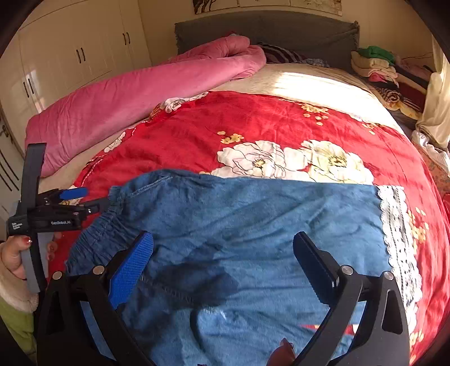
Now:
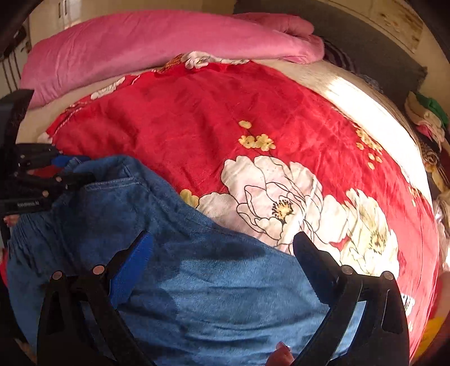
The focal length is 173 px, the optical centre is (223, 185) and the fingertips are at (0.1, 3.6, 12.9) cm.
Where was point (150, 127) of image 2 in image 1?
[165, 152]
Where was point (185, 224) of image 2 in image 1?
[208, 181]
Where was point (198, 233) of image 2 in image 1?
[216, 182]
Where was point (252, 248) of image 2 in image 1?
[246, 180]
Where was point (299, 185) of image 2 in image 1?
[264, 149]
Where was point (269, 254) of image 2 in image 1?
[257, 180]
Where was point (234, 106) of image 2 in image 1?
[210, 125]
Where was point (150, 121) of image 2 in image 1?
[163, 149]
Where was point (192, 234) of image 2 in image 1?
[213, 184]
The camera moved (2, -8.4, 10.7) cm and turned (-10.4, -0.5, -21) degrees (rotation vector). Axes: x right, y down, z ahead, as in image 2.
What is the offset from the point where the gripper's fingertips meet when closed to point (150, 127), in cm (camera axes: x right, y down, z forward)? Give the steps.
Match in image 1: (165, 152)
Lens distortion: too large to triangulate
Depth by eye: about 19.0 cm
Right of the camera: about -9.0 cm
Down from the camera: about -7.1 cm
Offset = (right, down, depth) - fingertips = (-9.0, -7.1, 19.0) - (0.1, 3.6, 12.9) = (-9.1, -10.7, 6.1) cm
If I closed now, would that point be between the fingertips? no
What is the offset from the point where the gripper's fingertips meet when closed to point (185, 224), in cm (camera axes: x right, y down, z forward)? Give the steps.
Match in image 1: (208, 181)
Lens distortion: small
Corrected for the turn = (208, 181) rotated by (10.4, 0.5, 21) degrees = (217, 145)
Disparity in y = 145 - 224 = -79 px
Pixels from centre = 145 - 185 = -40 px
Depth = (focal length * move down - pixels from centre * move ahead) / disparity = (173 * (-8.4) - (-40) * 10.7) / (-79) = (-1453.2 - (-428)) / (-79) = -1025.2 / (-79) = 13.0 cm
Right of the camera = (x - centre x) * depth / focal length = (185 - 223) * 13.0 / 173 = -2.9 cm
Down from the camera = (y - centre y) * depth / focal length = (224 - 185) * 13.0 / 173 = 2.9 cm
Offset = (right, down, depth) - fingertips = (-2.9, 2.9, 13.0) - (0.1, 3.6, 12.9) = (-3.0, -0.7, 0.1) cm
If I closed now, would that point be between the fingertips? maybe
